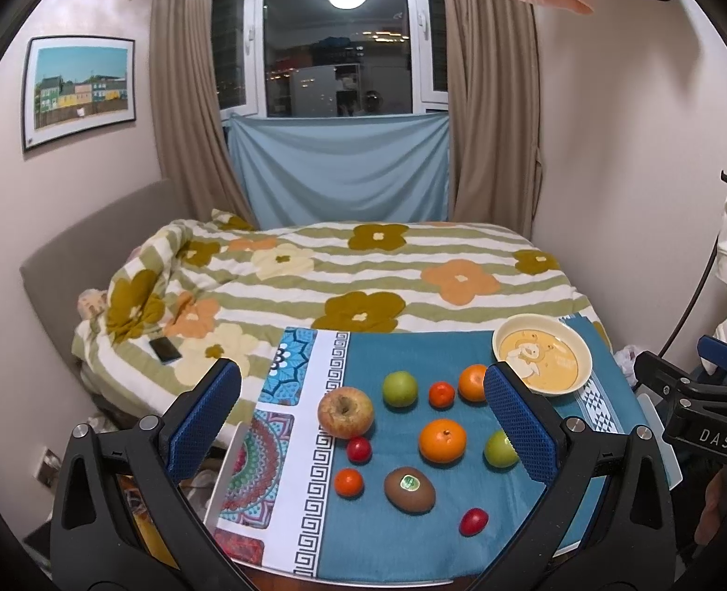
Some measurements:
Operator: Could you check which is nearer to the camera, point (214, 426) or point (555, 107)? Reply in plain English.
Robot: Between point (214, 426) and point (555, 107), the one more in the foreground is point (214, 426).
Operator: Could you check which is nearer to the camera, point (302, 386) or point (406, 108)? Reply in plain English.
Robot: Between point (302, 386) and point (406, 108), the one more in the foreground is point (302, 386).
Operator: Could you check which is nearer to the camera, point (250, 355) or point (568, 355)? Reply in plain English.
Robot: Between point (250, 355) and point (568, 355), the one more in the foreground is point (568, 355).
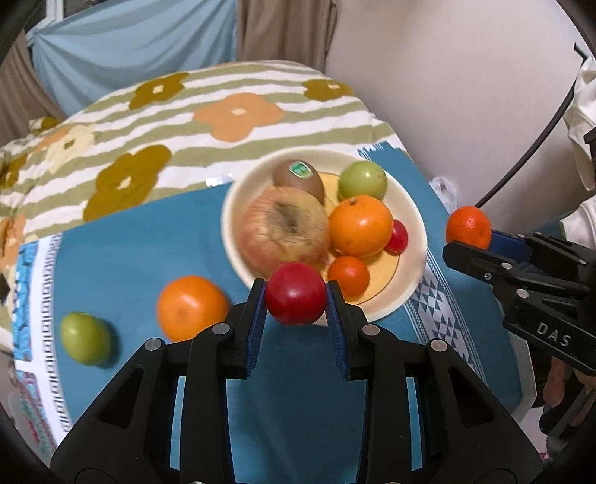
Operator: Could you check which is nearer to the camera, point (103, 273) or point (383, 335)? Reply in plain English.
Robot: Between point (103, 273) and point (383, 335), the one more in the foreground is point (383, 335).
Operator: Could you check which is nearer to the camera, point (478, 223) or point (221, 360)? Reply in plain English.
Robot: Between point (478, 223) and point (221, 360), the one more in the foreground is point (221, 360).
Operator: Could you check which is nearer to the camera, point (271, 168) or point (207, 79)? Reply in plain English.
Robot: Between point (271, 168) and point (207, 79), the one more in the foreground is point (271, 168).
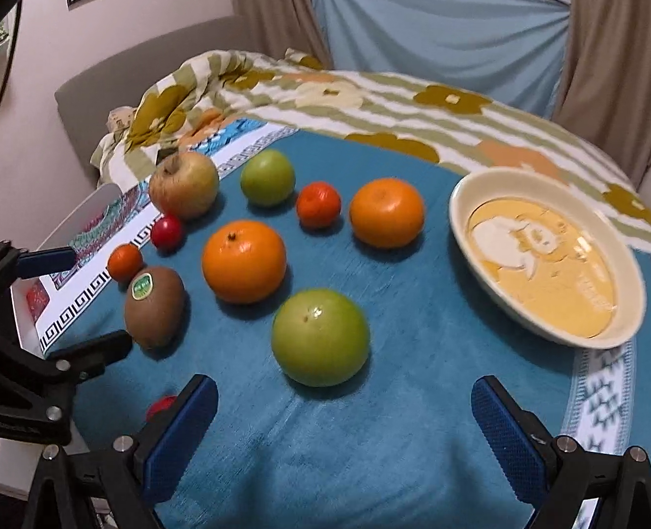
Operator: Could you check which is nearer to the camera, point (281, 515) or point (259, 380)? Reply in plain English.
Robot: Between point (281, 515) and point (259, 380), the one more in the foreground is point (281, 515).
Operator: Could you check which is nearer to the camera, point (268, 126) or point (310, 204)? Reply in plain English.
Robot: Between point (268, 126) and point (310, 204), the one more in the foreground is point (310, 204).
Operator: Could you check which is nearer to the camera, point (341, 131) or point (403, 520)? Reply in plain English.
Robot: Between point (341, 131) and point (403, 520), the one more in the foreground is point (403, 520).
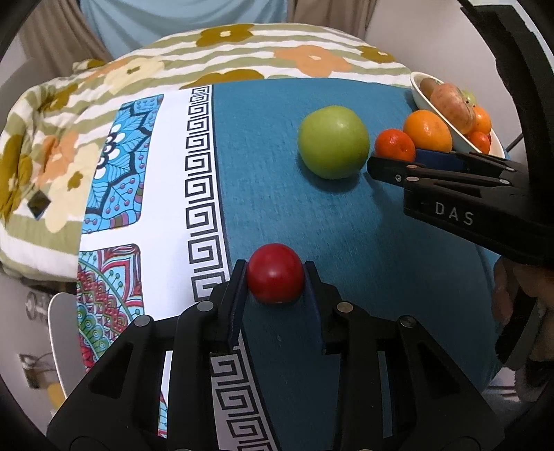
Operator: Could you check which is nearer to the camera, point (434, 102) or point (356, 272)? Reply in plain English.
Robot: Between point (434, 102) and point (356, 272), the one more in the foreground is point (356, 272).
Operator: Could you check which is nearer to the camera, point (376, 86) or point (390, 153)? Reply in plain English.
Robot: Between point (376, 86) and point (390, 153), the one more in the foreground is point (390, 153).
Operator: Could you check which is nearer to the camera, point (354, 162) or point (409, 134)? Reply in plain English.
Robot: Between point (354, 162) and point (409, 134), the one more in the foreground is point (354, 162).
